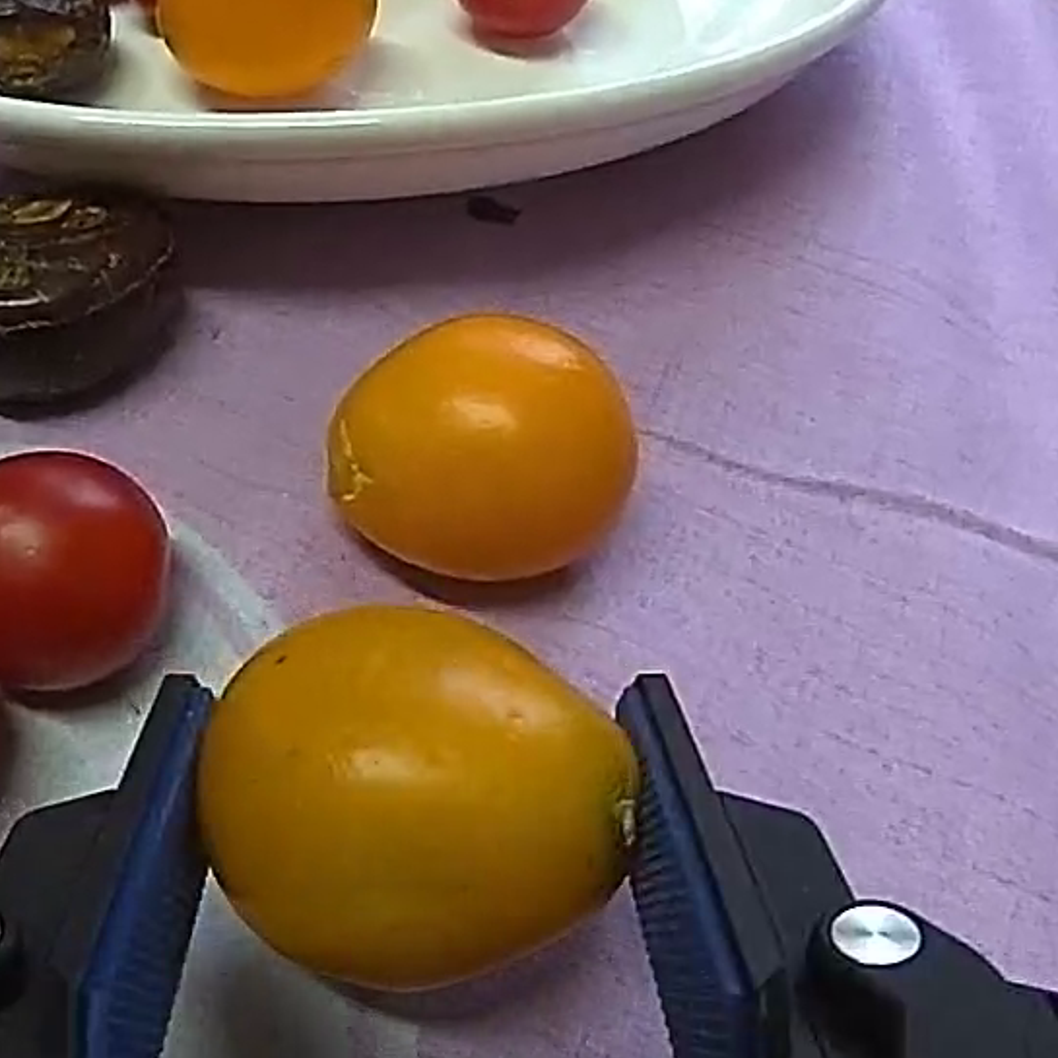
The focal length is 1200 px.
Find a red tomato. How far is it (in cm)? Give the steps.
Location: (41, 560)
Edge pixels: (44, 451), (44, 692)
Apparent size = 692 − 451 = 241 px
True size ≈ 2.9 cm
Depth = focal length × true size / apparent size = 1200 × 2.9 / 241 = 14.4 cm
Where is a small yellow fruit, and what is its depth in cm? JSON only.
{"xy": [408, 796], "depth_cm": 9.7}
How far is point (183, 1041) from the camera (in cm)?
11.7
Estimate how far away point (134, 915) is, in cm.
8.2
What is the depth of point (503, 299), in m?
0.194
